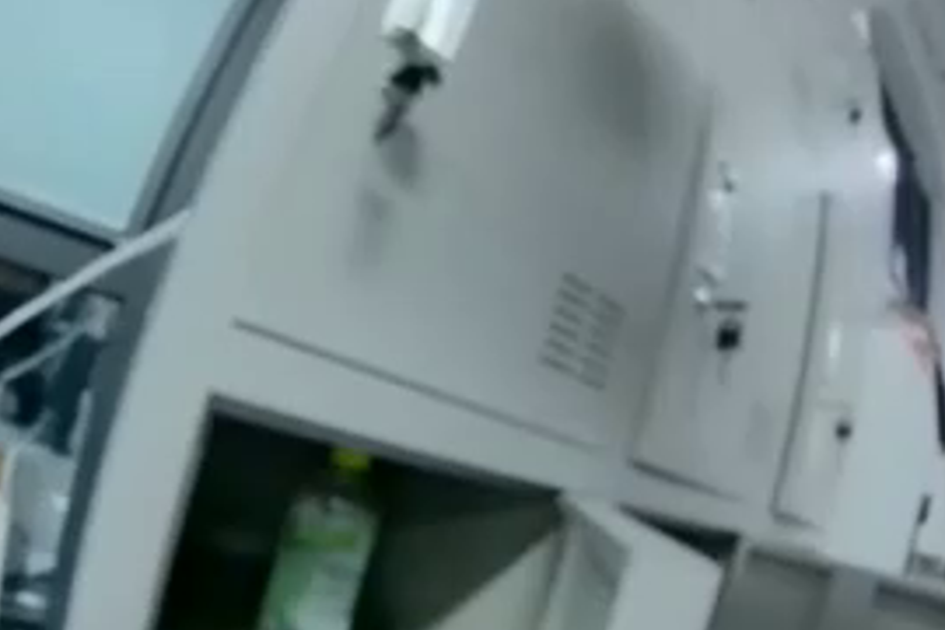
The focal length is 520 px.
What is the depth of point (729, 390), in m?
0.44
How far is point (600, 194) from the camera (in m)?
0.33
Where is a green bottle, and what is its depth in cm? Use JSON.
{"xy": [313, 561], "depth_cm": 36.9}
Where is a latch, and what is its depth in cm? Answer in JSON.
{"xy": [432, 15], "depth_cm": 25.5}
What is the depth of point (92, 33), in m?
0.74
